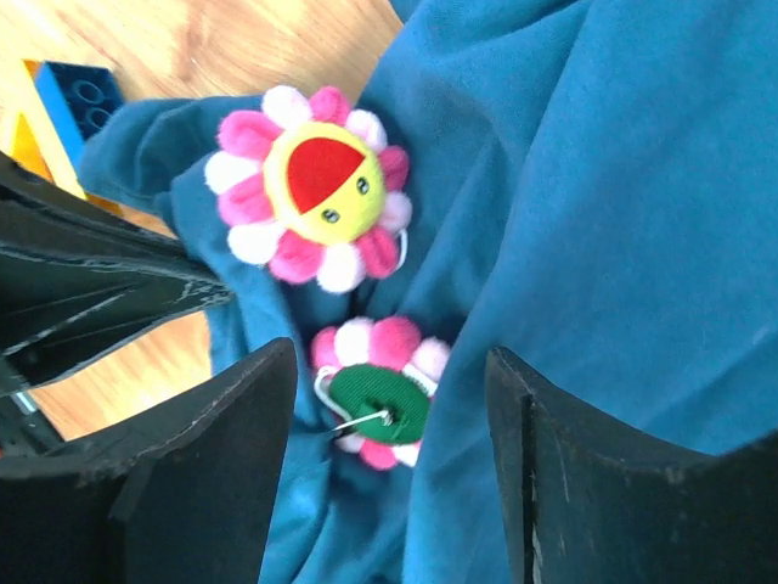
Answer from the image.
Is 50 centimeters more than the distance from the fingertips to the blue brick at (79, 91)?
yes
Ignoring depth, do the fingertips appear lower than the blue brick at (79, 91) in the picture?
yes
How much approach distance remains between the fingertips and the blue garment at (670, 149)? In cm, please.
about 3.0 centimeters
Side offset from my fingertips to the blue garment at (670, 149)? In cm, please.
7.2 centimeters to the right
